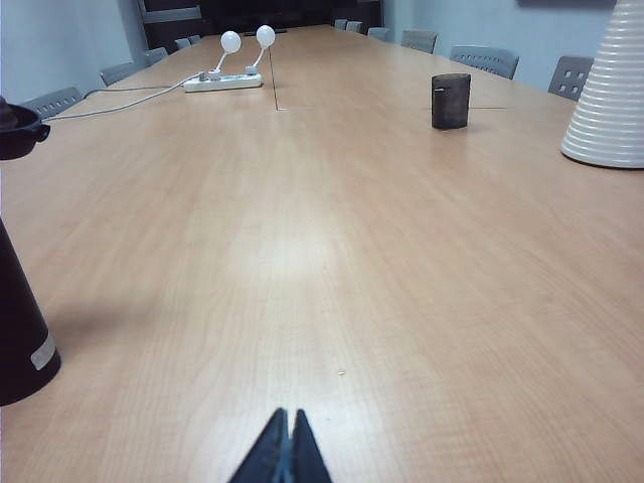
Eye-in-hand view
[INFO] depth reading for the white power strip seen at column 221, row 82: 159.9 cm
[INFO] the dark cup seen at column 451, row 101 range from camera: 89.0 cm
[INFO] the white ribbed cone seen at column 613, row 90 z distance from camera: 61.5 cm
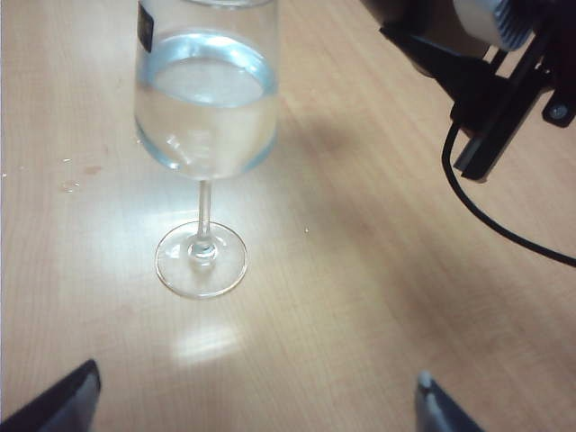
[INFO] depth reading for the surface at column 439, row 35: 22.0 cm
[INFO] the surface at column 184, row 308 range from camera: 30.6 cm
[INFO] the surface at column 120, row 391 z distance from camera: 26.4 cm
